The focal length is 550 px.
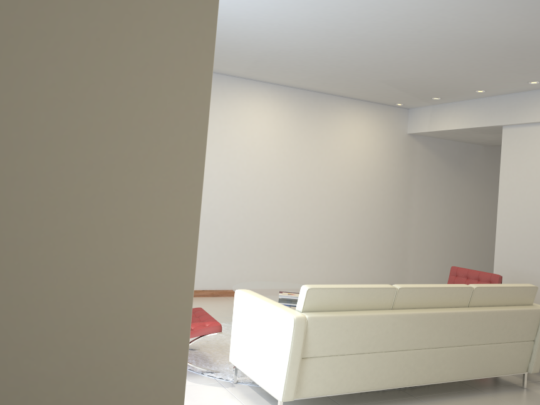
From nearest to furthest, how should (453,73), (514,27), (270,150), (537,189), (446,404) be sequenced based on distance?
(446,404) < (514,27) < (453,73) < (537,189) < (270,150)

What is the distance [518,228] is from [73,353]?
7.14 metres

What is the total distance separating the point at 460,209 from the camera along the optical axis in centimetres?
1016

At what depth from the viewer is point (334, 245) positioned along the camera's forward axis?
8.93 m

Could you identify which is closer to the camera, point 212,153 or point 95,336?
point 95,336

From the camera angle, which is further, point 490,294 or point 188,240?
point 490,294

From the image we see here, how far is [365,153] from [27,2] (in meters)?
7.99

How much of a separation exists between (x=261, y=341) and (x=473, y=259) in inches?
292

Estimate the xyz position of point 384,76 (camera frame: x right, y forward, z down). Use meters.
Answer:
(1.52, 7.24, -1.66)

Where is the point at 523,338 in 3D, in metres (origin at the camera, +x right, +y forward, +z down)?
(2.15, 4.75, 1.15)

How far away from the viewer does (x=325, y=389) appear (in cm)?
392

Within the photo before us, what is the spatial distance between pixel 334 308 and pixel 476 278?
11.1 feet

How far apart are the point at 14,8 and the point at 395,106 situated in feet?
27.8

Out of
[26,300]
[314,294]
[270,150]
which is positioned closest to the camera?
[26,300]

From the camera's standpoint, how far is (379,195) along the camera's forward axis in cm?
930

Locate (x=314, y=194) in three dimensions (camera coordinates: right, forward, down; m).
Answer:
(0.69, 8.71, -0.13)

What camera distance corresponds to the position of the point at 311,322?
3722mm

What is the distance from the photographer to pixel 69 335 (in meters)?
1.55

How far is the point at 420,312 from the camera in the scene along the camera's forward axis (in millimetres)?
4152

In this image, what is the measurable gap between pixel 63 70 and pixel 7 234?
46 cm

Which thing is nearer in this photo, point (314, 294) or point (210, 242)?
point (314, 294)

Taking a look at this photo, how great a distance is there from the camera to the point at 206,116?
67.0 inches

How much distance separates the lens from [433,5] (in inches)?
178
